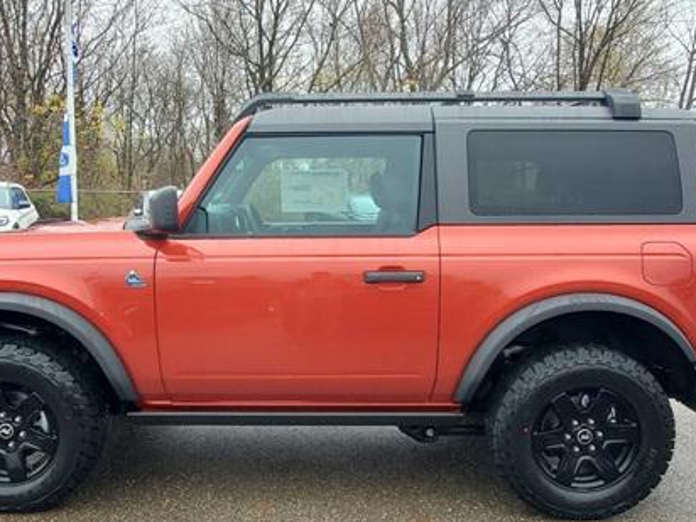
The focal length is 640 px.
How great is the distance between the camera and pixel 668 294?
2.95 metres

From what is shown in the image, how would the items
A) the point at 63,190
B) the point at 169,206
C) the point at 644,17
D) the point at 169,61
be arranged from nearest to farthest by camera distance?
the point at 169,206 < the point at 63,190 < the point at 644,17 < the point at 169,61

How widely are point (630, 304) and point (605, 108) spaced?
0.95 meters

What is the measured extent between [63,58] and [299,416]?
2156cm

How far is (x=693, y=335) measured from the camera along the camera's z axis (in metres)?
2.99

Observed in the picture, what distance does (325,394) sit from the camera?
3053 millimetres

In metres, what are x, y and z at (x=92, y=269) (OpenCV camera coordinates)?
(-1.18, 0.04, 2.89)

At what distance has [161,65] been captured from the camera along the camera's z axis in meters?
27.7

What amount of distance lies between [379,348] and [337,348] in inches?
7.7

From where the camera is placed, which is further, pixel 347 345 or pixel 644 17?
pixel 644 17

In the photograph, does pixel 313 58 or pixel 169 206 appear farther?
pixel 313 58

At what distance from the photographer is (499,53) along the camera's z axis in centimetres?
2321

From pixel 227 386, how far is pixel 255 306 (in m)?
0.43

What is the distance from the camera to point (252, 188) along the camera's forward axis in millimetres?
3049

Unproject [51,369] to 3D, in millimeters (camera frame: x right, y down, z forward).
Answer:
(-1379, 503, 2885)

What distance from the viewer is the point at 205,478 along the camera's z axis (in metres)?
3.35

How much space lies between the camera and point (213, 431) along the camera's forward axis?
4.04 meters

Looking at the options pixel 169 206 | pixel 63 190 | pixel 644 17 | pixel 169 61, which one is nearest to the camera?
pixel 169 206

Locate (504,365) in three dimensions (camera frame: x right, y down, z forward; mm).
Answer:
(766, 518, 3174)

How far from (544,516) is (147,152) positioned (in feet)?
97.7

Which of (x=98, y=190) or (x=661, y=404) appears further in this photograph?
(x=98, y=190)

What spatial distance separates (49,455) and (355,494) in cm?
151

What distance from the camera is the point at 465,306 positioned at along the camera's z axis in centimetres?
293
